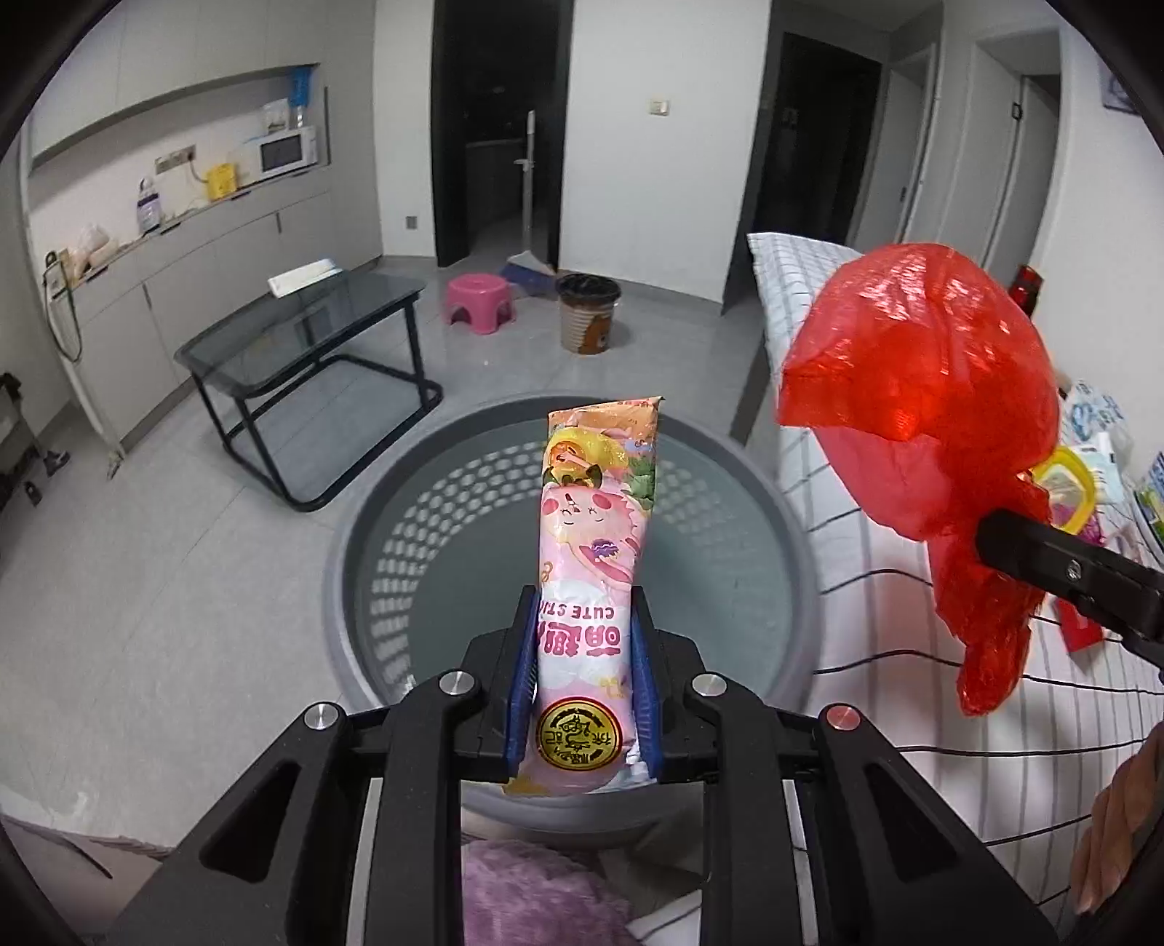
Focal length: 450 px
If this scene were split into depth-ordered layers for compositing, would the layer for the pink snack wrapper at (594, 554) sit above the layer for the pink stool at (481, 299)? Yes
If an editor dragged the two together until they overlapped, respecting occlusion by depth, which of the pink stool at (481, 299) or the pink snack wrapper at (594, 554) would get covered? The pink stool
